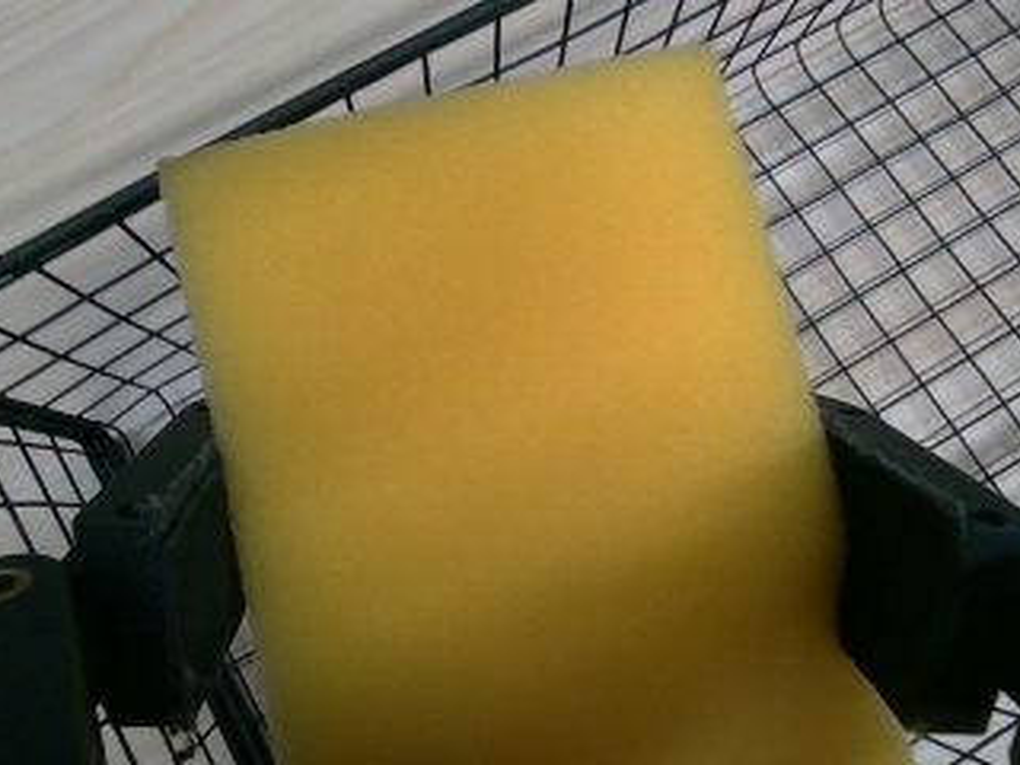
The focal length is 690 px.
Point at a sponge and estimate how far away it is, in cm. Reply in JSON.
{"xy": [537, 517], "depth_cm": 7.6}
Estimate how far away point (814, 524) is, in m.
0.079
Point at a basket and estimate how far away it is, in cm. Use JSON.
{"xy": [932, 113], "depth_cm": 17.7}
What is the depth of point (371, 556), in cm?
7.5
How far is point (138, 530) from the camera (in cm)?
6.3
